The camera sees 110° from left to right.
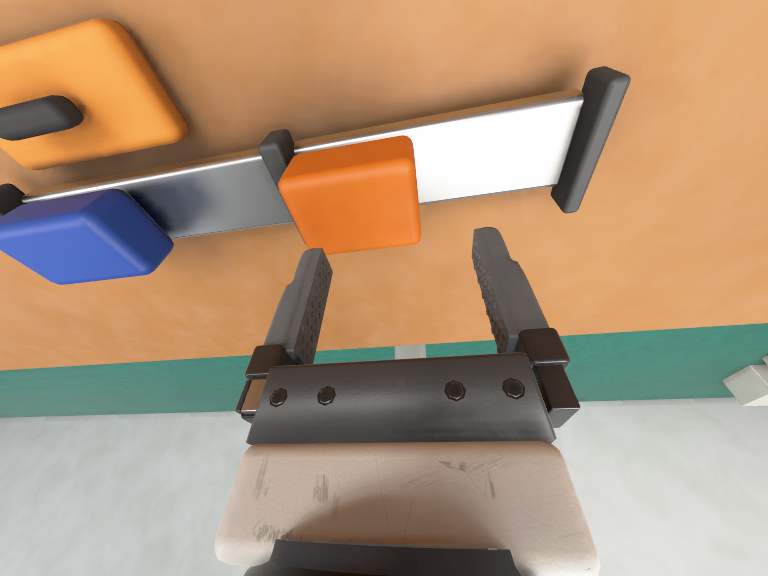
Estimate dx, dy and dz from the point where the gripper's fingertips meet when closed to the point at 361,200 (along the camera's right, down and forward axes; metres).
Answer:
(-0.019, -0.030, 0.017)

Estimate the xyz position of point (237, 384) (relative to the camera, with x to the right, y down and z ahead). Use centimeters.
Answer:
(-147.5, 97.2, 271.9)

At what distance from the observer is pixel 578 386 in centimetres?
250.3

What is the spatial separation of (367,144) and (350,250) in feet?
0.204

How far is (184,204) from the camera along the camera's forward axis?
0.671 ft

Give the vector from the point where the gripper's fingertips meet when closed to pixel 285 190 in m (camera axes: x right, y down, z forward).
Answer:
(-0.059, -0.035, 0.015)

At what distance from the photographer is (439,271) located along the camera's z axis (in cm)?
28.5

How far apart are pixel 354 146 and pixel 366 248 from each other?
0.193 ft

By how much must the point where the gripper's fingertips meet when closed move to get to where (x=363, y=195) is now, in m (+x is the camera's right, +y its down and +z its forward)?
(-0.017, -0.032, 0.015)

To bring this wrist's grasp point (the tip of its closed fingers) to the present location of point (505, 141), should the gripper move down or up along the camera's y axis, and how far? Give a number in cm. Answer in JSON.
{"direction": "up", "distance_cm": 7.2}

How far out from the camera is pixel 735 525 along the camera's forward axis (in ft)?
6.747

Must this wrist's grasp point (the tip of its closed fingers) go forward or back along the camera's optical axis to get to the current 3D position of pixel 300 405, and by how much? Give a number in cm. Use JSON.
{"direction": "back", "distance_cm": 6.2}

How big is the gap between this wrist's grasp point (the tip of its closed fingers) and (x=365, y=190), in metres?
0.040

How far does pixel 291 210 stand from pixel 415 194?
70 mm

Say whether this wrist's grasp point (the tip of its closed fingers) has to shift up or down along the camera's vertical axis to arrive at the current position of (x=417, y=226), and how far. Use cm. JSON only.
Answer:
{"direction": "up", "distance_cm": 1.9}

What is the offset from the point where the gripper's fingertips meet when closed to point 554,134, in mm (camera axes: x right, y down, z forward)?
(95, -74, 32)

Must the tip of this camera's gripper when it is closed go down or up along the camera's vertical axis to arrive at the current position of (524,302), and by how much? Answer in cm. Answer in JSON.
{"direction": "down", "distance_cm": 2.2}

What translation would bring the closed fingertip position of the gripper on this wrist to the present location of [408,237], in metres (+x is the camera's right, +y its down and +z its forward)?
(0.008, -0.013, 0.035)

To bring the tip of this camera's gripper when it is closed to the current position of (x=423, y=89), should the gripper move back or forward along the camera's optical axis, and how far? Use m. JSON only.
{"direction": "forward", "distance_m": 0.039}

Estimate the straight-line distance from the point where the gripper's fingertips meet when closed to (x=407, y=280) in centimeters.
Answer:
17.0
